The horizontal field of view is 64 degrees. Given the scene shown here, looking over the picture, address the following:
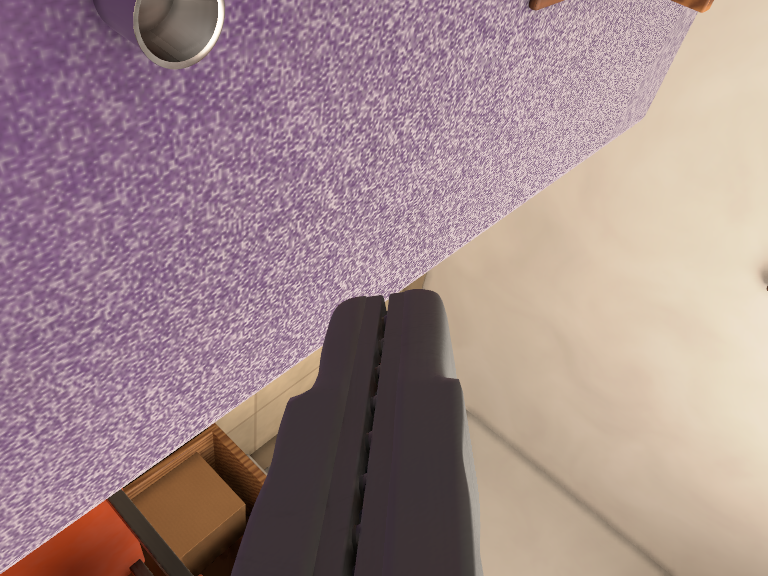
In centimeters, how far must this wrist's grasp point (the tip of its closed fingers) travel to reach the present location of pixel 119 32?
22.3

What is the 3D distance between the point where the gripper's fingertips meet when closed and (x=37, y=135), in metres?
0.24

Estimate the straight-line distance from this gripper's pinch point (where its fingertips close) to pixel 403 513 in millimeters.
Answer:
79

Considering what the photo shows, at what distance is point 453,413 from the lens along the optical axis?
0.09 meters

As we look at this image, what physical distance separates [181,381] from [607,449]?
223.1 cm

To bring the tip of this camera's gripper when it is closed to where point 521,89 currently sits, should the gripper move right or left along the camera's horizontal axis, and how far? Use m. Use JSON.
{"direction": "right", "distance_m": 0.150}

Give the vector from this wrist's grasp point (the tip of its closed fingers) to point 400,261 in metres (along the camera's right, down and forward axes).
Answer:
(0.015, -0.033, 0.562)

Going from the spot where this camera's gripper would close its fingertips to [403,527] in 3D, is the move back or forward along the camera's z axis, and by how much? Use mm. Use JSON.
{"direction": "back", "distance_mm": 76}

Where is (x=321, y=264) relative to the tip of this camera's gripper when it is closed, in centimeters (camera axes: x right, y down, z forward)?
(-6.2, -2.4, 42.9)

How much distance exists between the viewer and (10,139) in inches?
11.33

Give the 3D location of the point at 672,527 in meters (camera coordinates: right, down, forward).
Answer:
(1.110, 0.922, 2.362)

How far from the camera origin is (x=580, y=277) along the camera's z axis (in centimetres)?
211.3

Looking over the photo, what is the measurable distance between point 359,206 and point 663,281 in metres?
1.61

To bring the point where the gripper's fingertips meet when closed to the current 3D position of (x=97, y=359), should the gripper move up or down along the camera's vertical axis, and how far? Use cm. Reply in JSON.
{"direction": "down", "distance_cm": 4.7}

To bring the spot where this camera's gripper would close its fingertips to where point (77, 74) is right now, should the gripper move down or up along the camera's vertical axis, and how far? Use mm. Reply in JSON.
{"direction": "up", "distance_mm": 104}

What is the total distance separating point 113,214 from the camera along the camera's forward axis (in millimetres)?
358

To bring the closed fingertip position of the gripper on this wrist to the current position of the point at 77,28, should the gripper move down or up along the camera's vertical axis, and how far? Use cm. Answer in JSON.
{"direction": "up", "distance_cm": 12.1}

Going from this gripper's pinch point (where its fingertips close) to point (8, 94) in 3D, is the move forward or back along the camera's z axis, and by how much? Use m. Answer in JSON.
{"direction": "forward", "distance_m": 0.129}

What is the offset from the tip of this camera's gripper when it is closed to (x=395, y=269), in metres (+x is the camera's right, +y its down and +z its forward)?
(0.010, -0.023, 0.564)

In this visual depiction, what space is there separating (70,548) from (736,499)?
2.04 m
